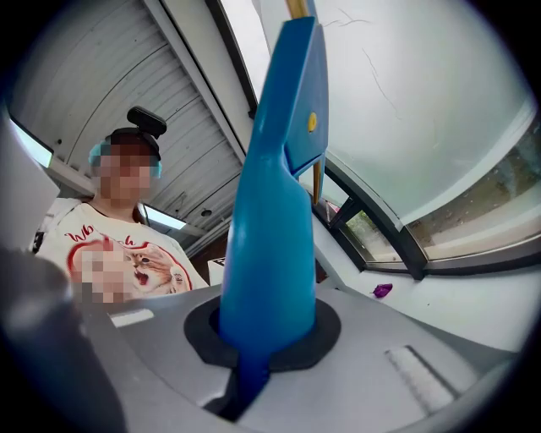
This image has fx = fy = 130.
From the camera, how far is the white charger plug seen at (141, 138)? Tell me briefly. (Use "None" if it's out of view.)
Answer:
None
